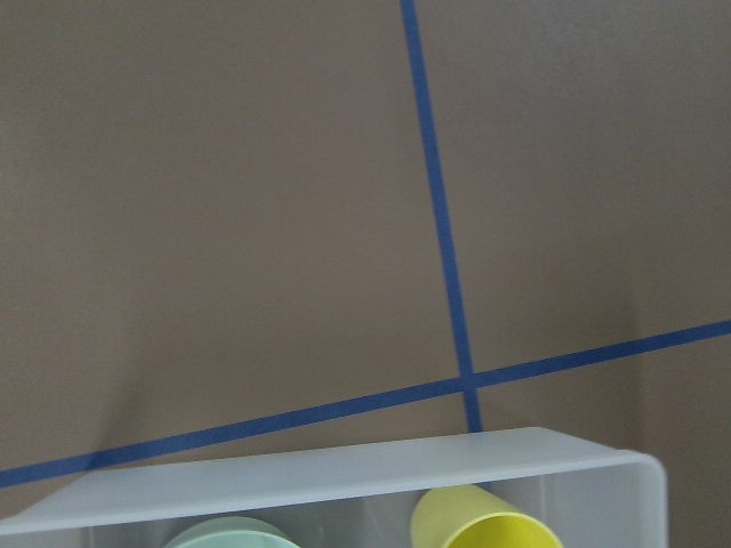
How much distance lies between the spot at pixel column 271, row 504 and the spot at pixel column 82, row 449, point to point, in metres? 0.152
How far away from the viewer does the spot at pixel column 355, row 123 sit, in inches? 13.9
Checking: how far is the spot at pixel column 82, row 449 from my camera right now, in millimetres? 318
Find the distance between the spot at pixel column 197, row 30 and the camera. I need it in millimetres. 339
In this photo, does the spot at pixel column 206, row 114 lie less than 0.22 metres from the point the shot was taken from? no
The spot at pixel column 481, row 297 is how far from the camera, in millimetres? 362
